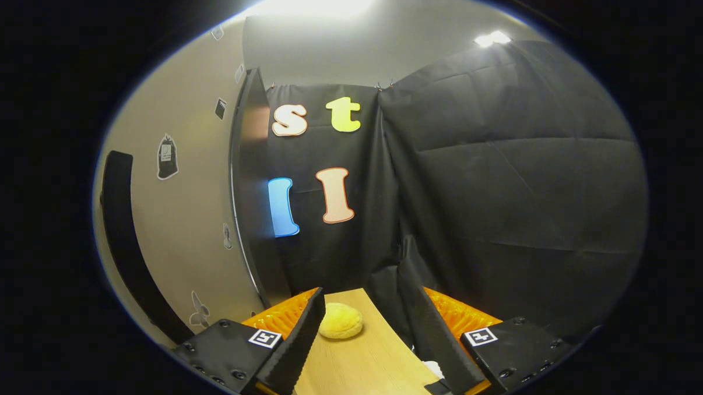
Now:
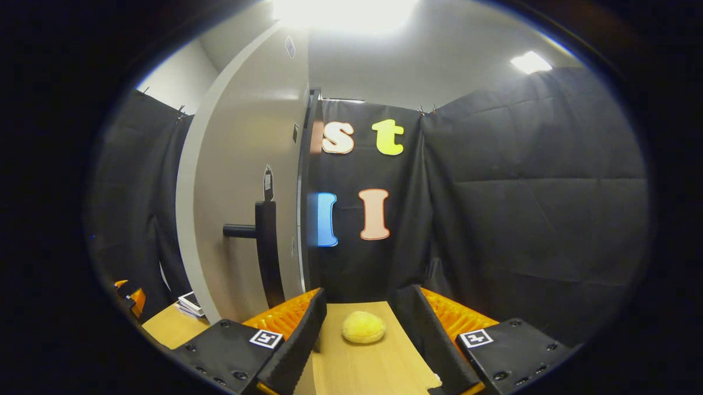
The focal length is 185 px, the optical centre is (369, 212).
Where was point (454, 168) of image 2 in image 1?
[415, 137]
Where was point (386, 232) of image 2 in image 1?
[350, 213]
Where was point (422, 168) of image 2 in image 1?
[382, 142]
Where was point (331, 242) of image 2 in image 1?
[292, 230]
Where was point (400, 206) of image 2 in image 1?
[362, 184]
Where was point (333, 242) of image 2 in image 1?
[294, 229]
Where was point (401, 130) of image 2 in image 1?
[357, 106]
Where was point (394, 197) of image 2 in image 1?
[355, 175]
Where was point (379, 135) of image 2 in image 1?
[334, 113]
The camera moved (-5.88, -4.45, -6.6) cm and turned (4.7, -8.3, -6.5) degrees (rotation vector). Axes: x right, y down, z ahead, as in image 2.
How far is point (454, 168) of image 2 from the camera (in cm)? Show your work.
Same point in image 1: (415, 137)
Lens distortion: too large to triangulate
Estimated depth ~ 83.0 cm
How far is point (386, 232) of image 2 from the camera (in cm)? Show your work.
Same point in image 1: (350, 213)
Lens distortion: small
With the camera's turn undone = (350, 213) rotated by (-4.7, 8.3, 6.5) degrees = (376, 228)
Shift in x = 376 - 386 = -10 px
Pixels from centre = 376 - 369 = 7 px
Depth = (focal length * move right - pixels from centre * move ahead) / shift = (185 * (-5.88) - 7 * (-6.6)) / (-10) = (-1087.8 - (-46.2)) / (-10) = -1041.6 / (-10) = 104.2 cm
